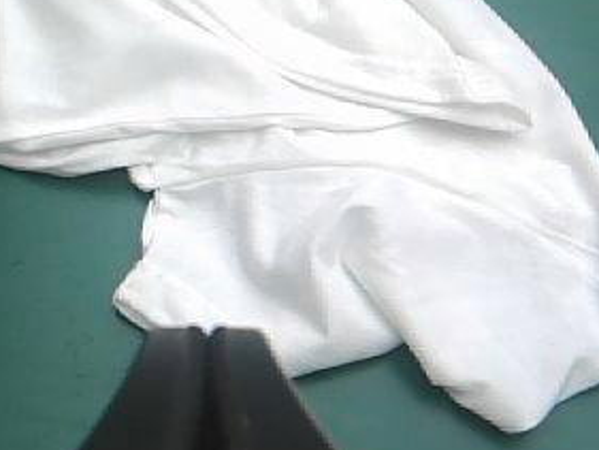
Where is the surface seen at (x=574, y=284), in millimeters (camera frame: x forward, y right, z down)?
(456, 113, 24)

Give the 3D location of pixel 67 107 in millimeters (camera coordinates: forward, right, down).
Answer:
(476, -107, -54)

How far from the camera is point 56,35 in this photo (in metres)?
0.48

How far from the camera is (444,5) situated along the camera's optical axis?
508mm

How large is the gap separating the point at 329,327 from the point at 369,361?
2.5 centimetres

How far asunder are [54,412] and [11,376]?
24mm

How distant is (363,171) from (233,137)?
0.06 m

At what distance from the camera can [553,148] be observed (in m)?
0.49

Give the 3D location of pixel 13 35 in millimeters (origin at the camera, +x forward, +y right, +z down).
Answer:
(483, -135, -89)

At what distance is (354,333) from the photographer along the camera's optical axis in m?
0.43

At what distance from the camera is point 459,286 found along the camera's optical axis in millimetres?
448

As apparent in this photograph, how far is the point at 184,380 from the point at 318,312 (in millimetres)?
334

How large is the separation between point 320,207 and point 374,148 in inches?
1.68

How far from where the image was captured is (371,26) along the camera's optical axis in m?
0.50

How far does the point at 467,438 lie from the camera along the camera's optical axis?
1.417 feet

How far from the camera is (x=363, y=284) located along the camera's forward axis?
44.3 cm

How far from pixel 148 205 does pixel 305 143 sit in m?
0.07

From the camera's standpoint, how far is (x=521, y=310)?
0.45 m
